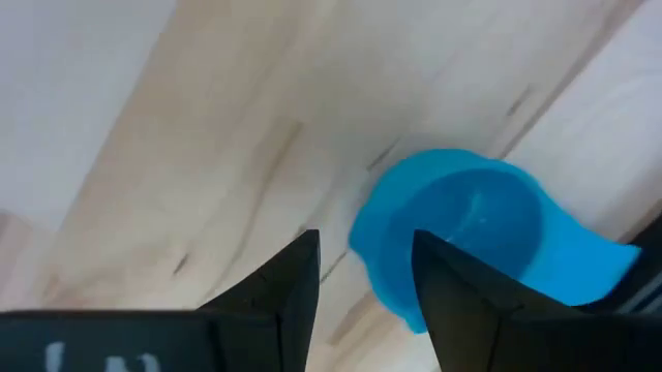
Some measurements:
(1) i need the depth for the light blue cup near [454, 233]
Solution: roughly 12.7 cm
(2) How far off is the spot at [186, 288] from whoever took this picture?
Solution: roughly 14.3 cm
(3) What's the depth to the spot at [585, 144]?
Solution: roughly 15.0 cm
(4) Calculate the distance from the spot at [186, 288] to the light blue cup near [454, 233].
Solution: roughly 11.3 cm
(5) From this vantage point, how far off is the spot at [644, 75]?
Solution: roughly 14.1 cm
(6) Distance from the spot at [122, 73] to the spot at [332, 337]?
Solution: roughly 14.3 cm
